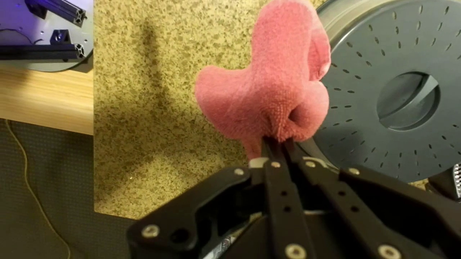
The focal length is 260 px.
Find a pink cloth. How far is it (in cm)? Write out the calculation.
Pixel: (263, 100)
Edges: (224, 135), (325, 33)
Size in the image = sqrt((325 - 224)^2 + (135 - 33)^2) = 144 px
Physical size ≈ 8.9 cm
Distance = focal length * physical size / size in the image = 260 * 8.9 / 144 = 16.1 cm
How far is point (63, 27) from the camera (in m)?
0.472
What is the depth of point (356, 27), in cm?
26.4
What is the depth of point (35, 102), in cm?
54.5
